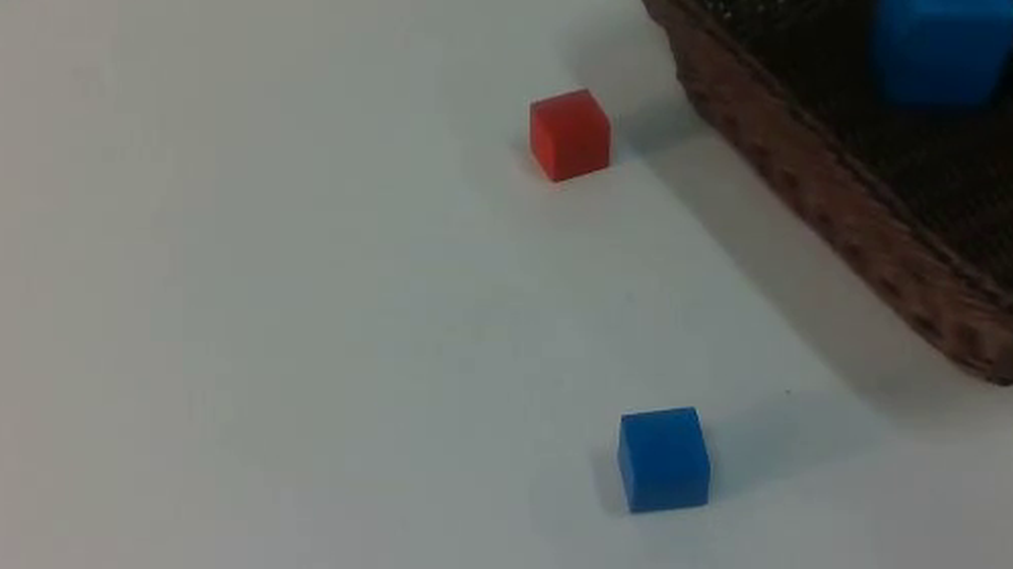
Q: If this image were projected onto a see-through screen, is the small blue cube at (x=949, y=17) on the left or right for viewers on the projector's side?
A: right
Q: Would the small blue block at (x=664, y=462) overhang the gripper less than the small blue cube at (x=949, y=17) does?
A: yes
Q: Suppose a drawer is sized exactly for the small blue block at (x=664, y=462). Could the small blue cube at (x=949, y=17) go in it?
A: no
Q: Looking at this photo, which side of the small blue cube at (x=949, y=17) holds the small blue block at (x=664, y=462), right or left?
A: left
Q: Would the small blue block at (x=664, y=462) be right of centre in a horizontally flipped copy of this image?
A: no
